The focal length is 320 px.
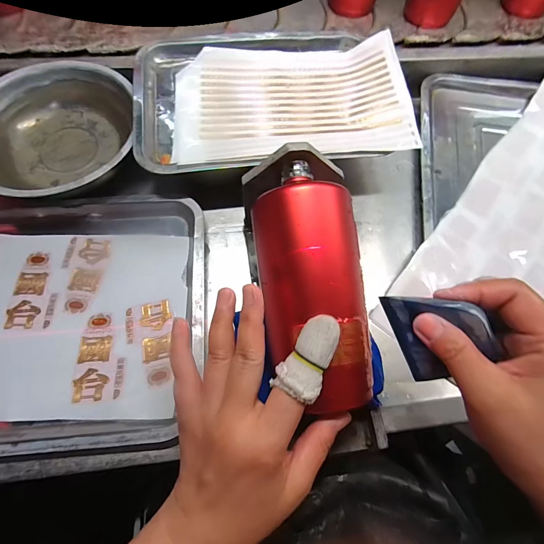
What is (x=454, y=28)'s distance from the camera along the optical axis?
50.3 cm

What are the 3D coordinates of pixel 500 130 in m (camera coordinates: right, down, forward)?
(0.330, -0.203, 0.454)

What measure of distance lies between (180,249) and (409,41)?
0.47m

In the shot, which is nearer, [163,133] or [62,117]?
[163,133]

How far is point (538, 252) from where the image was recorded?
381mm

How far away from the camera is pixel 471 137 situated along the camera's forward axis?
1.488 ft

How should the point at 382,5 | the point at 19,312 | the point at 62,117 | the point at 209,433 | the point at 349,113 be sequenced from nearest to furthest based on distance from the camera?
the point at 209,433 < the point at 19,312 < the point at 349,113 < the point at 62,117 < the point at 382,5

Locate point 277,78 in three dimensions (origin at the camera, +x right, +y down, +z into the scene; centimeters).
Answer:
(0.7, -25.6, 41.7)

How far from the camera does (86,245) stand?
0.37m

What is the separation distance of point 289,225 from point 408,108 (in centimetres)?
24.4

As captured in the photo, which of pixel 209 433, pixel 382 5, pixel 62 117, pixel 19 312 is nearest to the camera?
pixel 209 433

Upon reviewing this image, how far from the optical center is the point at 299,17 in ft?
1.65

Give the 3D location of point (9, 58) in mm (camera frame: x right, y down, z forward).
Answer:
(-363, -295, 436)

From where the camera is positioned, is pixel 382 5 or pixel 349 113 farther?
pixel 382 5

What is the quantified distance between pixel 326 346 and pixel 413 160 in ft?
1.14

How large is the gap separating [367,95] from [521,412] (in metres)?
0.36

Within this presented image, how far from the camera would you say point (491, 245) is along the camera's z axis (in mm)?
386

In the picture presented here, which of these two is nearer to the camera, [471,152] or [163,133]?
[163,133]

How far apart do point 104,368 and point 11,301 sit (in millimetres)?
134

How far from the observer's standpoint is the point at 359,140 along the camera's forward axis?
1.176 feet

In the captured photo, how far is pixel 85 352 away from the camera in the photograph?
32.0cm

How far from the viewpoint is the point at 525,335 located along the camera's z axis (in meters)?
0.19

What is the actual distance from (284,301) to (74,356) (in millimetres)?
232
